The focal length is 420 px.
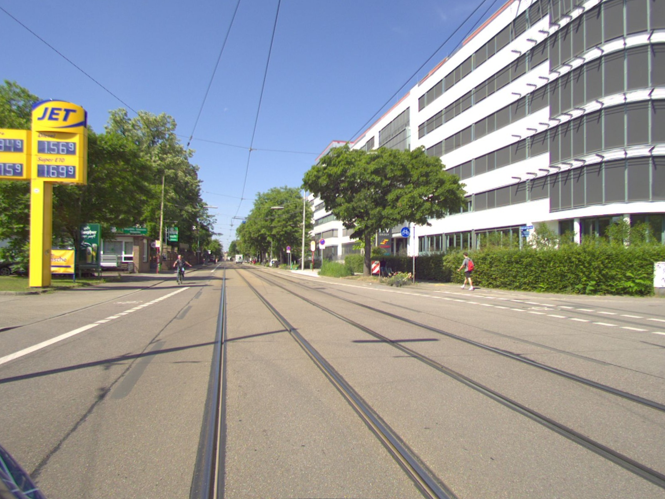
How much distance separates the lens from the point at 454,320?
10683 millimetres

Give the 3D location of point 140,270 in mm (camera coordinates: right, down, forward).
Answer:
(-18308, 1932, 39474)

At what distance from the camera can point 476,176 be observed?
120ft

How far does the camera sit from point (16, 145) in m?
17.5

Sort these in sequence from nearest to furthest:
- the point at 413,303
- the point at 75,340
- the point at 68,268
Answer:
the point at 75,340, the point at 413,303, the point at 68,268

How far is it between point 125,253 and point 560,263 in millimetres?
35101

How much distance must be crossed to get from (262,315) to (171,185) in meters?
51.8

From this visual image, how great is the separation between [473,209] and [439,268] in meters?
12.9

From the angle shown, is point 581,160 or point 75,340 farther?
point 581,160

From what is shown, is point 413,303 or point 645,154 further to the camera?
point 645,154

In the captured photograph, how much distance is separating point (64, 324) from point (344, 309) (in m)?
7.51

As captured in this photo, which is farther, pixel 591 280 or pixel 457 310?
pixel 591 280

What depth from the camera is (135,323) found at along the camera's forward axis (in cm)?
994

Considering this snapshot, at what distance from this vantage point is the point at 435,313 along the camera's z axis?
1183 cm

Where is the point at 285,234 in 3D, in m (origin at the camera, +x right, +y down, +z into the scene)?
(-6.94, -2.20, 61.56)

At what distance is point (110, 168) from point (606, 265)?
28932 mm

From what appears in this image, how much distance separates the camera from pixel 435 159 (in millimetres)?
26583

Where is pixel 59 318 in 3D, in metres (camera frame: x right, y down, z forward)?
(-7.37, 1.82, 11.11)

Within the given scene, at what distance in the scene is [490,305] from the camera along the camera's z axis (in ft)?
46.3

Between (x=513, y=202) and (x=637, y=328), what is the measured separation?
23.7m

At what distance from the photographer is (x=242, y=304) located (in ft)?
46.8

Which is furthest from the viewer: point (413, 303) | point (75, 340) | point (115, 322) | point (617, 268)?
point (617, 268)

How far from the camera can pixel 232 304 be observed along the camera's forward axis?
46.5 feet
